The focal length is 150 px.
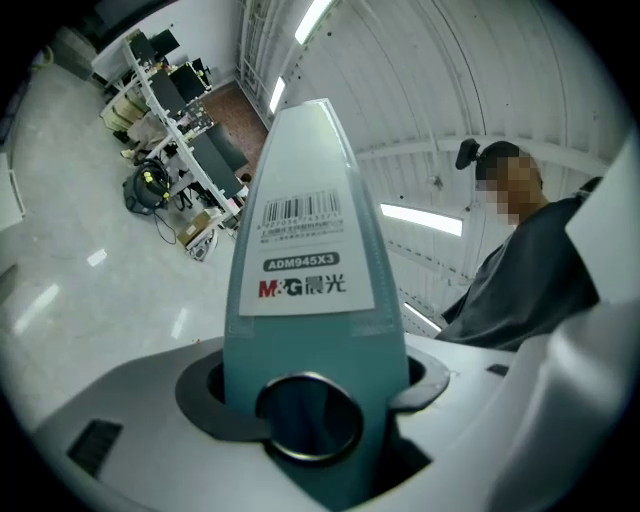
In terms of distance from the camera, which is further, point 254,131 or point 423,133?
point 254,131

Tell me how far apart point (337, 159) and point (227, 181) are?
6.638 feet

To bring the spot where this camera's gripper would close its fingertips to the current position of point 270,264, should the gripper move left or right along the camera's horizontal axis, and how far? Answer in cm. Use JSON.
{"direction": "left", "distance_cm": 3.3}

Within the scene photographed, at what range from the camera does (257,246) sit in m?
0.081

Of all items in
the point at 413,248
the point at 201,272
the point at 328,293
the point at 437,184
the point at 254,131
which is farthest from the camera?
the point at 254,131

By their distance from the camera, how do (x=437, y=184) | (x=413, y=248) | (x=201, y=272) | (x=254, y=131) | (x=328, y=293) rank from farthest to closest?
1. (x=254, y=131)
2. (x=413, y=248)
3. (x=201, y=272)
4. (x=437, y=184)
5. (x=328, y=293)

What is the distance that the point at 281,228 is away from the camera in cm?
8.2

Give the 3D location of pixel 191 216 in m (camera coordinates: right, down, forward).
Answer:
(-2.185, -0.667, 2.084)

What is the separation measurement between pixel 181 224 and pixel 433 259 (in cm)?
421.6

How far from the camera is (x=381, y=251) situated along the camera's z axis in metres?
0.072

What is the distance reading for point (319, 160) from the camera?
0.098 meters

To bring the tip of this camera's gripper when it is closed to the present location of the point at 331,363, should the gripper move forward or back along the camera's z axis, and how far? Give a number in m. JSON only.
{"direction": "back", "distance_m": 0.053}

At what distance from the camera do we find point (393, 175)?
2082mm

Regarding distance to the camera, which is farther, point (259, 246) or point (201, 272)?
point (201, 272)

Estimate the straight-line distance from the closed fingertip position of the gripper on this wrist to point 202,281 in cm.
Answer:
205.2

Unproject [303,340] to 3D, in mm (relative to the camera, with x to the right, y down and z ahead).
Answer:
(-7, 37, 61)

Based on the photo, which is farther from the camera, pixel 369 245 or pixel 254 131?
pixel 254 131

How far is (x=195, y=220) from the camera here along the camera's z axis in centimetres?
154.8

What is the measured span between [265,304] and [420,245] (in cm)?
317.5

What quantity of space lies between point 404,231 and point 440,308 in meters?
2.231

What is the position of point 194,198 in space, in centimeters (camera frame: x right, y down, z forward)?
(-265.2, -121.3, 255.4)

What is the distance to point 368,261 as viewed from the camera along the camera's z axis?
7.0 centimetres

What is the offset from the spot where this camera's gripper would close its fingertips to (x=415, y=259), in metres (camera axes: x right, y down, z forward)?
(2.025, 0.033, 2.771)

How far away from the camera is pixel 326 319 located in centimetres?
6.3

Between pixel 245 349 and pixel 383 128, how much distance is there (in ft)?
8.231

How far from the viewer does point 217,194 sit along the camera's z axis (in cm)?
150.7

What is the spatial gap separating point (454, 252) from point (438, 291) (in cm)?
129.5
